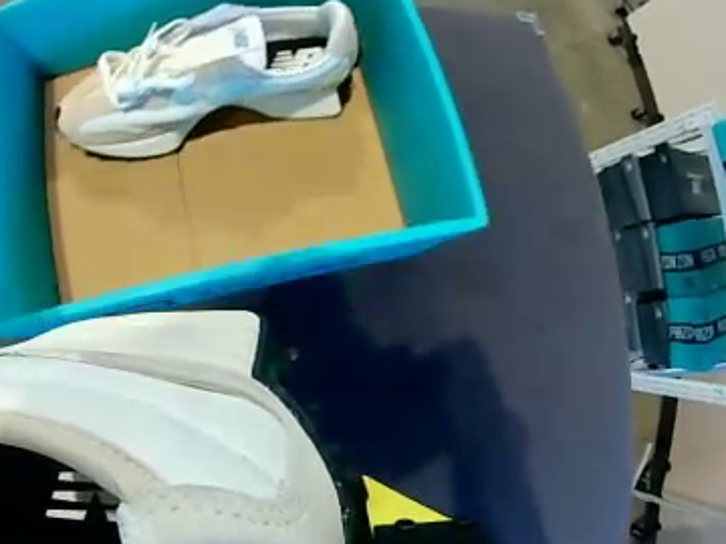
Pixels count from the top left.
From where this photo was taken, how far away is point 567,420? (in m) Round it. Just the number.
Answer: 0.47
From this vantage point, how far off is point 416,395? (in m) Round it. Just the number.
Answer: 0.42
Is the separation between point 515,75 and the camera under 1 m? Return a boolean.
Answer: True
